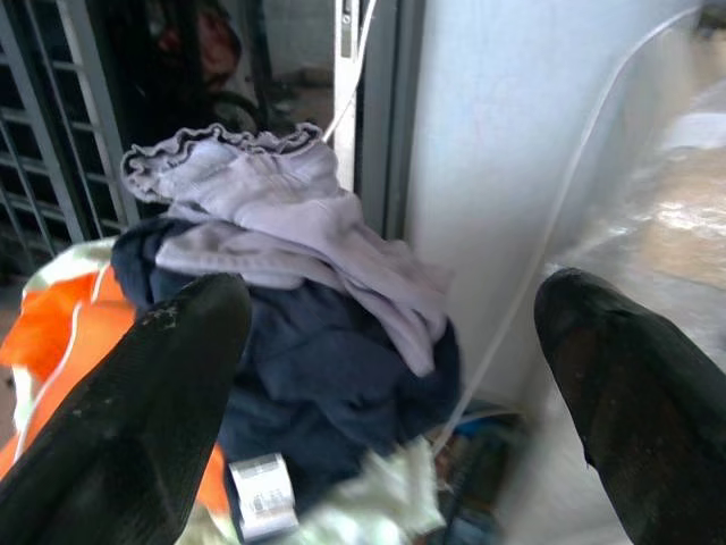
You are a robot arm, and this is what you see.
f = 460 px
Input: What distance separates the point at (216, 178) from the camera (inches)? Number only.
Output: 12.9
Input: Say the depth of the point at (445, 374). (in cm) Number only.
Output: 38.1
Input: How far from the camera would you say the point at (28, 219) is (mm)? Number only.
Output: 1192
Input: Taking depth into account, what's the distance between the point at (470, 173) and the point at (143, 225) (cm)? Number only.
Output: 62.0
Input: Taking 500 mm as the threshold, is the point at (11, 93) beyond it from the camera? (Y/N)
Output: Y.
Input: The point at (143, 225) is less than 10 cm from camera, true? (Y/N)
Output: N.
